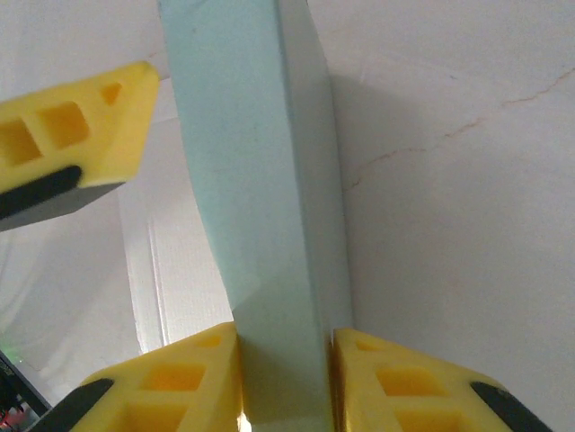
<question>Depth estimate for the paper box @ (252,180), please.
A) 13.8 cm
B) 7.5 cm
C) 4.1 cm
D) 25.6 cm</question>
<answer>B</answer>
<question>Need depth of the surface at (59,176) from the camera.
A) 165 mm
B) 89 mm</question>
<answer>B</answer>
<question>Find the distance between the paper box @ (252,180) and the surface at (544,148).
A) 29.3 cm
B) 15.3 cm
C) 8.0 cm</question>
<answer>B</answer>
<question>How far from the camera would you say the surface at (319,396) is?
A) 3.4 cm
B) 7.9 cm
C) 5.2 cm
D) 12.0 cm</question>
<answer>B</answer>
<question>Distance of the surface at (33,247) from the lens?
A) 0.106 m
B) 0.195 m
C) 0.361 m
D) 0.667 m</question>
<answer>C</answer>
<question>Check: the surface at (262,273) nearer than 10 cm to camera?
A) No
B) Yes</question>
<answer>B</answer>
